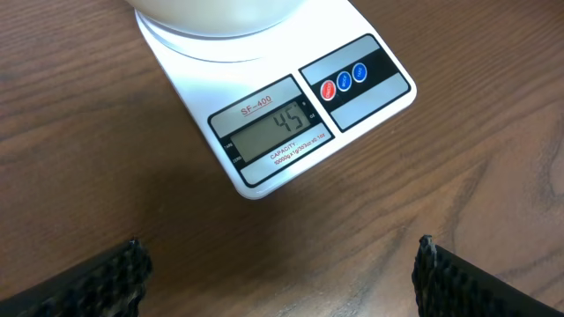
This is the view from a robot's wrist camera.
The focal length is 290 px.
So how far away from us is the display at (283, 123) in this picture? I need it in centimetres.
~19.1 centimetres
Give the up/down error between the gripper's forward axis and the display at (283, 123), measured in the wrist camera view. I need it in centimetres.
0.9 centimetres up
Is the robot's tool lined up with the white digital scale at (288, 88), allowing 1.2 centimetres of error? Reply YES or NO.
NO
If the end effector travels 30 centimetres straight along where it's pointed, does it stop short of the white digital scale? Reply YES or NO.
NO
